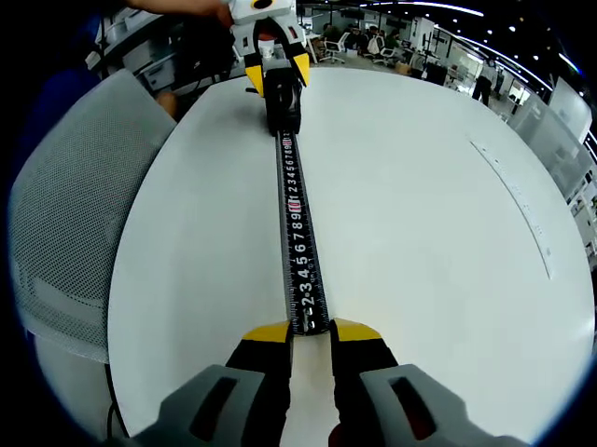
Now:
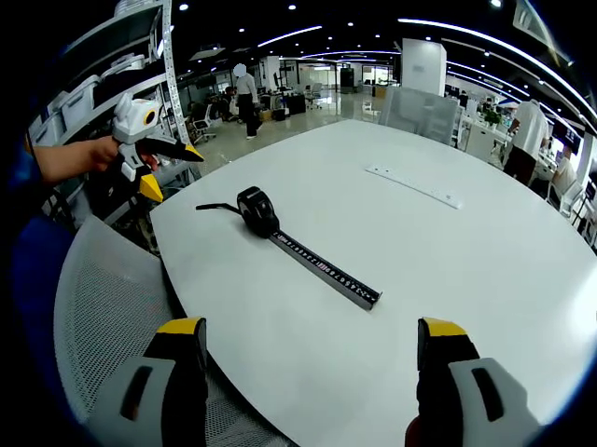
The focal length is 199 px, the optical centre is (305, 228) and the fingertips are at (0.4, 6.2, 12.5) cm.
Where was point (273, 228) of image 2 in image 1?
[287, 127]
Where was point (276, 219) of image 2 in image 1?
[299, 116]
